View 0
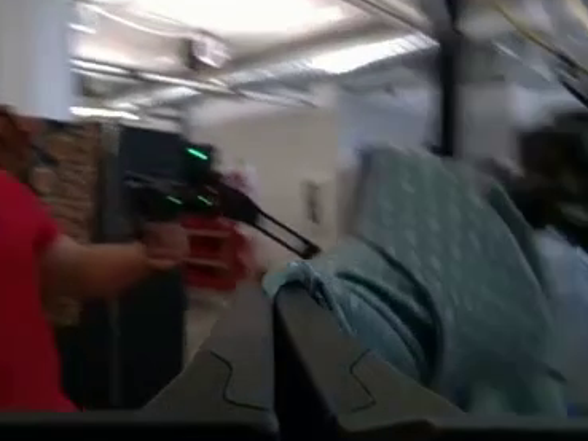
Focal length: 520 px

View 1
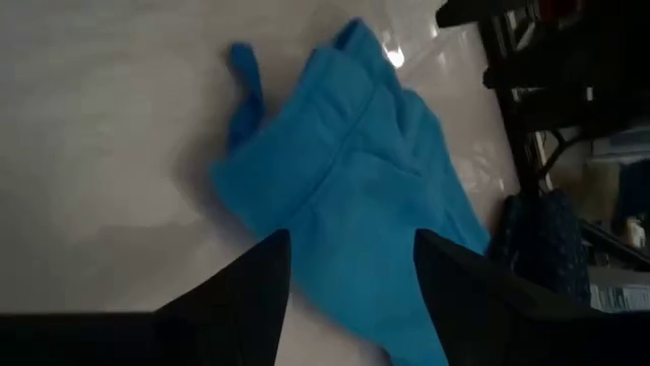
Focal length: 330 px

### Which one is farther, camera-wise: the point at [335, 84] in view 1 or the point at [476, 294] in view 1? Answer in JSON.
{"value": "point at [335, 84] in view 1"}

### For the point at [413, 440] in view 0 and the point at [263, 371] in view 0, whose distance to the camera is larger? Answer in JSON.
{"value": "point at [263, 371] in view 0"}

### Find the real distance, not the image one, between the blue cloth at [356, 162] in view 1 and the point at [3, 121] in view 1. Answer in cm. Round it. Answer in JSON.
{"value_cm": 15}

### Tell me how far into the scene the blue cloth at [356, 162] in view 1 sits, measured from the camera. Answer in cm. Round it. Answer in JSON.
{"value_cm": 20}

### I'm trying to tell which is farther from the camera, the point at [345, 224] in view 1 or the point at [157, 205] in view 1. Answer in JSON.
{"value": "point at [345, 224] in view 1"}

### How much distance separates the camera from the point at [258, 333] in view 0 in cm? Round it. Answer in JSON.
{"value_cm": 8}

